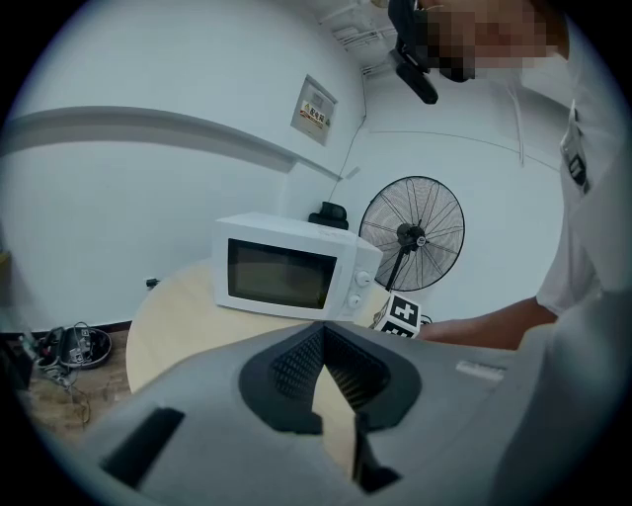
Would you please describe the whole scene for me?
A white microwave sits on a light wooden table in a room with pale walls, with a large black fan behind it. A person in a light-coloured top stands on the right, their face pixelated, and a grey gripper with dark jaws fills the foreground. On the left, cables and other items lie on the floor.
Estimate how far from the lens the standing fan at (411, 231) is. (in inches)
35.2 inches.
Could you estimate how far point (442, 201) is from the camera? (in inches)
29.9 inches.
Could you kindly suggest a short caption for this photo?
Gripper facing a microwave on a table
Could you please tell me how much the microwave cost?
I'm sorry, but the photo doesn't show what the microwave cost.
